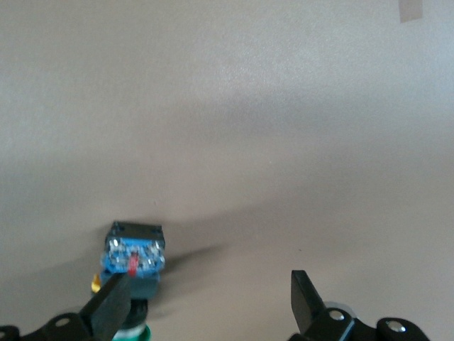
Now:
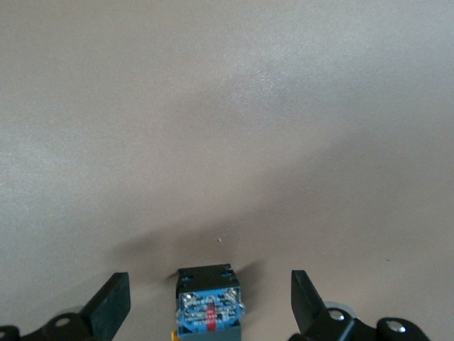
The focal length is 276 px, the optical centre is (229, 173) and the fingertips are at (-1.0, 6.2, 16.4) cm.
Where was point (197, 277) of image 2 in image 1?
[128, 229]
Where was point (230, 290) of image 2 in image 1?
[155, 244]
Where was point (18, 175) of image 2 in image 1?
out of view
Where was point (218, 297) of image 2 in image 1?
[143, 248]
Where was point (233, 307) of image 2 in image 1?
[154, 260]
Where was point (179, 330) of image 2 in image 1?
[102, 272]
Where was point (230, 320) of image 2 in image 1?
[150, 271]
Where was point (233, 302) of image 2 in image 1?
[155, 256]
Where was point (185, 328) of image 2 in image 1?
[107, 270]
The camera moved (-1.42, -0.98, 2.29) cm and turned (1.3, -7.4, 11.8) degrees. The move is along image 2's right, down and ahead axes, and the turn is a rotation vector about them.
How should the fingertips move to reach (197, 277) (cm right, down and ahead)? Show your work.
Same point in image 1: (128, 229)
Lens distortion: small
Corrected for the turn = (128, 229) rotated by (-1.3, 7.4, -11.8) degrees = (180, 249)
Shift in y = 249 − 277 = -28 px
Pixels from centre = 249 − 173 = 76 px
Depth = (focal length × move down − pixels from centre × move ahead) ÷ shift = (276 × (-0.98) − 76 × 2.29) ÷ (-28) = (-270.48 − 174.04) ÷ (-28) = -444.52 ÷ (-28) = 15.9 cm
Right of the camera = (x − centre x) × depth ÷ focal length = (197 − 229) × 15.9 ÷ 276 = -1.8 cm
Down from the camera = (y − centre y) × depth ÷ focal length = (277 − 173) × 15.9 ÷ 276 = 6.0 cm
Offset = (right, down, depth) − fingertips = (-1.8, 6.0, 15.9) − (-1.0, 6.2, 16.4) = (-0.8, -0.2, -0.5) cm
Is that point where the fingertips would close? yes
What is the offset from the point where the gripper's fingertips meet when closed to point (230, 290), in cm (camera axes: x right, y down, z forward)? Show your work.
Same point in image 1: (155, 244)
Lens distortion: small
Corrected for the turn = (155, 244) rotated by (-1.3, 7.4, -11.8) degrees = (208, 259)
Shift in y = 259 − 290 = -31 px
Pixels from centre = 259 − 173 = 86 px
Depth = (focal length × move down − pixels from centre × move ahead) ÷ shift = (276 × (-0.98) − 86 × 2.29) ÷ (-31) = (-270.48 − 196.94) ÷ (-31) = -467.42 ÷ (-31) = 15.1 cm
Right of the camera = (x − centre x) × depth ÷ focal length = (230 − 229) × 15.1 ÷ 276 = 0.1 cm
Down from the camera = (y − centre y) × depth ÷ focal length = (290 − 173) × 15.1 ÷ 276 = 6.4 cm
Offset = (right, down, depth) − fingertips = (0.1, 6.4, 15.1) − (-1.0, 6.2, 16.4) = (1.1, 0.2, -1.3) cm
Is that point where the fingertips would close? yes
